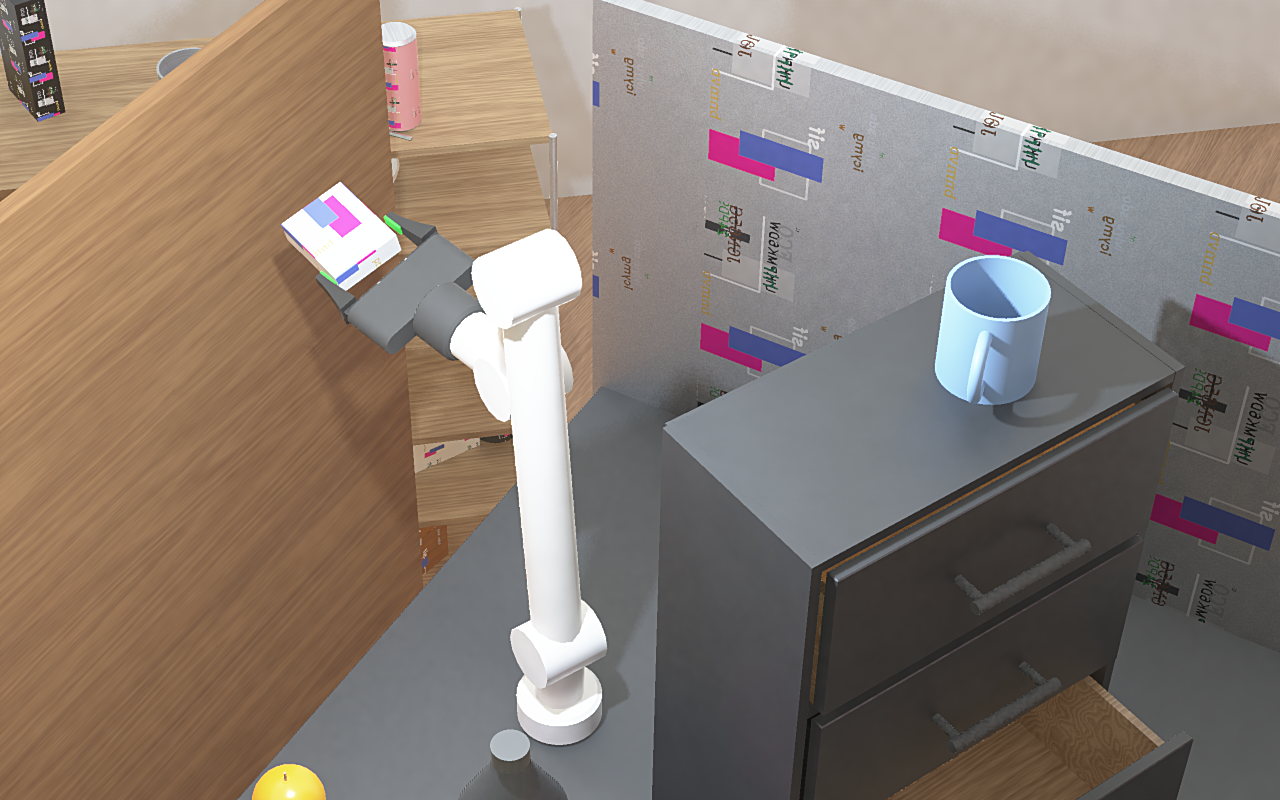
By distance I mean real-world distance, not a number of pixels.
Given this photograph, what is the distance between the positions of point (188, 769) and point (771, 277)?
880 millimetres

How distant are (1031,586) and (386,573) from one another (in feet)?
3.92

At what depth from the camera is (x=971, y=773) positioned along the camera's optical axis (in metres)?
2.04

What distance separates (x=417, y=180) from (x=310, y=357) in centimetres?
63.4

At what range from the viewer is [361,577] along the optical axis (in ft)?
8.91

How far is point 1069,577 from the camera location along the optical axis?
1.80m

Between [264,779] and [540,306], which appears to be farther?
[264,779]

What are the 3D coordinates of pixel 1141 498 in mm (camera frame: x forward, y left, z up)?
(1784, -401, -79)

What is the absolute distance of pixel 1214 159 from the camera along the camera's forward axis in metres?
4.20

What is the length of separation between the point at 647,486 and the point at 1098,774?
0.57 meters

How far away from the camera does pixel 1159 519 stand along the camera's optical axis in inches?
84.37

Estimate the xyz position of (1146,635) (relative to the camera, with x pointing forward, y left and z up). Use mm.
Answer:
(2181, -496, -230)

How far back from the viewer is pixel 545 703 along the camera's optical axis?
6.746 ft

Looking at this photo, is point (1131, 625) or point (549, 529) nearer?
point (549, 529)

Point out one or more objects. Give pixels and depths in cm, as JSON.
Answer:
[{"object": "box", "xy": [341, 236], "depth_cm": 206.0}]

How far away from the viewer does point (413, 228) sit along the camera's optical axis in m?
2.06

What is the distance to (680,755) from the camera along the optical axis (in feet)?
6.16
